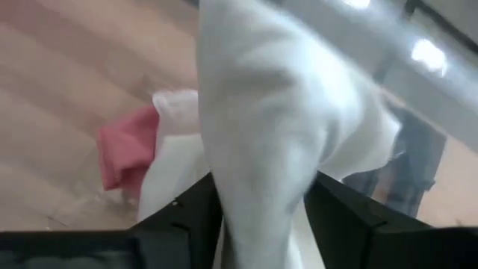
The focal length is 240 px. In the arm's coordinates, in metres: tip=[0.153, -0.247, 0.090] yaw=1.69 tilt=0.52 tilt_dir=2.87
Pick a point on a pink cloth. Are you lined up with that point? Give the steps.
Pink cloth: at (122, 153)
Where the gripper would land: (267, 176)
Error right in the picture ≈ -0.078 m
Error up in the picture ≈ 0.012 m
Picture right, in the arm's axes = (cos(yaw), sin(yaw)) = (cos(1.69), sin(1.69)) = (-0.119, 0.993)
Picture up, in the arm's axes = (-sin(yaw), cos(yaw)) = (-0.993, -0.119)
Move = error right × picture right + error up × picture up = -0.078 × (-0.119, 0.993) + 0.012 × (-0.993, -0.119) = (-0.003, -0.079) m
Goal = tip + move = (0.153, -0.247) + (-0.003, -0.079) = (0.150, -0.326) m
Distance to move = √((-0.003)² + (-0.079)²) = 0.079 m
Lined up (within 0.02 m)? 0.079 ≥ 0.02, so no
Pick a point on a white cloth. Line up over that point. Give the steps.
White cloth: at (284, 149)
Where the gripper would land: (267, 176)
Error right in the picture ≈ -0.005 m, after correcting for the viewing angle (in raw pixels, the point is right of the landing spot)
Error up in the picture ≈ 0.011 m
Picture right, in the arm's axes = (cos(yaw), sin(yaw)) = (cos(1.69), sin(1.69)) = (-0.119, 0.993)
Picture up, in the arm's axes = (-sin(yaw), cos(yaw)) = (-0.993, -0.119)
Move = error right × picture right + error up × picture up = -0.005 × (-0.119, 0.993) + 0.011 × (-0.993, -0.119) = (-0.010, -0.006) m
Goal = tip + move = (0.153, -0.247) + (-0.010, -0.006) = (0.143, -0.253) m
Distance to move = √((-0.010)² + (-0.006)²) = 0.012 m
Already lined up (within 0.02 m)? 0.012 < 0.02, so yes
